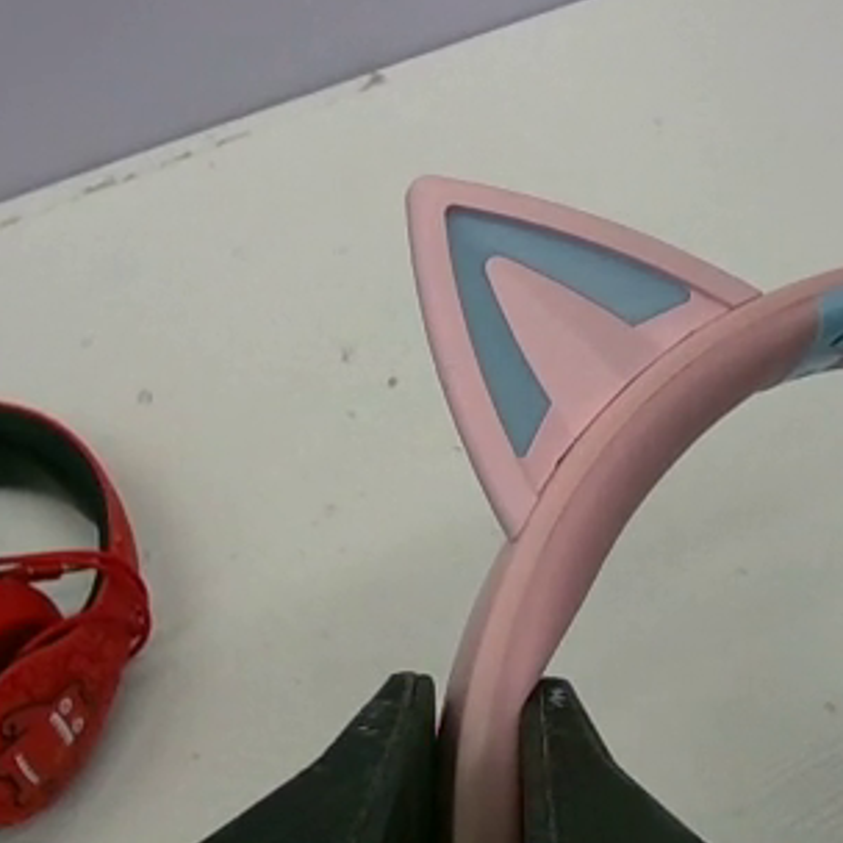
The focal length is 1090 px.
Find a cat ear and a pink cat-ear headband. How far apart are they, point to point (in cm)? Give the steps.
Cat ear: pixel (553, 303), depth ≈ 14.7 cm
Pink cat-ear headband: pixel (589, 345), depth ≈ 14.7 cm
Gap across the image ≈ 0.8 cm
Depth gap = 14.7 - 14.7 = 0.0 cm
Total distance = √(gap across the image² + depth gap²) = √(0.8² + 0.0²) = 0.8 cm
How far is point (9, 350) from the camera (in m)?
0.48
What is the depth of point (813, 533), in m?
0.43
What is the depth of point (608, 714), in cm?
39.1
